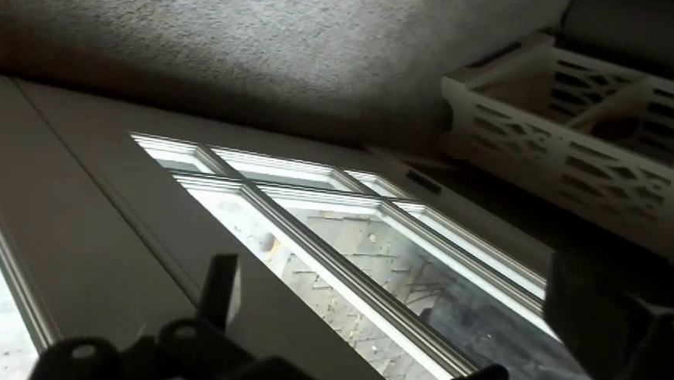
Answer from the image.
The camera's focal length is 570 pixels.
For this photo, is the spot at x=574, y=15 or the spot at x=387, y=94 closer to the camera? Return JSON. Answer: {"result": "spot at x=387, y=94"}
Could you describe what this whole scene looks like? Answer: It is a dim indoor view seen at a tilt, with bright daylight coming through panes of glass set in a pale frame. A light-coloured container with openwork sides is on the right, and a rough-textured grey surface runs along the top. Dark, shadowy parts stick up along the bottom edge.
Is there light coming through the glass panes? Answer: Yes, bright light is coming through the panes.
Can you tell me whether the spot at x=400, y=104 or the spot at x=184, y=376 is closer to the camera? Return JSON. Answer: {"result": "spot at x=184, y=376"}
Is the crate at pixel x=557, y=144 less than 3.3 m from the camera? Return JSON. Answer: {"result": true}
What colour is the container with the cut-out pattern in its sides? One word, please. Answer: Cream
